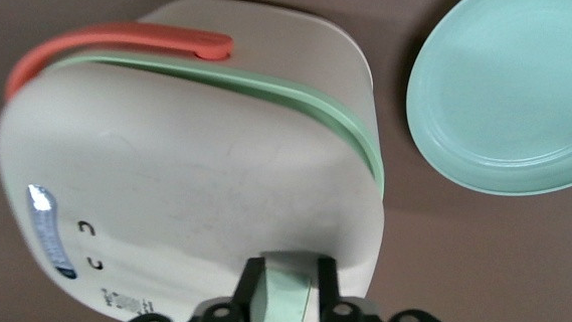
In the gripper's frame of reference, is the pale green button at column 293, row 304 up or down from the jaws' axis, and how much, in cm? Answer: Shift 3 cm down.
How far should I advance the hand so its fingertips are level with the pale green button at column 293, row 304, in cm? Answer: Approx. 3 cm.
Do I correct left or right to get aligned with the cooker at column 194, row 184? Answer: Going by the photo, left.
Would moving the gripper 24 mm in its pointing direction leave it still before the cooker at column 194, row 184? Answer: Nope.
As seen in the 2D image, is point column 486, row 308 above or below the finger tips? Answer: In the 2D image, point column 486, row 308 is below the finger tips.
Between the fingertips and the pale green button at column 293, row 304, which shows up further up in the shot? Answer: In the shot, the fingertips appear further up.
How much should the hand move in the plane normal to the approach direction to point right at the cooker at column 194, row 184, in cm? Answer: Move 4 cm left and 3 cm up.
